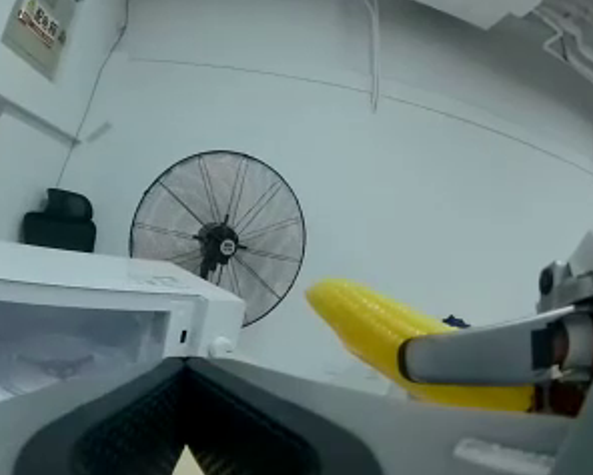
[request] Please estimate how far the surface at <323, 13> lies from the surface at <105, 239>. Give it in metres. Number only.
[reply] 2.09
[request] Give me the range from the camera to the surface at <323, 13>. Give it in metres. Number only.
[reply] 1.85
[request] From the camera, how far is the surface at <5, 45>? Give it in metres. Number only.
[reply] 0.65
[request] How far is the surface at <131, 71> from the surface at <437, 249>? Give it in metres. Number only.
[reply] 2.30
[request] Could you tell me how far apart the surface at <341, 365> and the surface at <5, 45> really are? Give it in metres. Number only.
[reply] 2.45
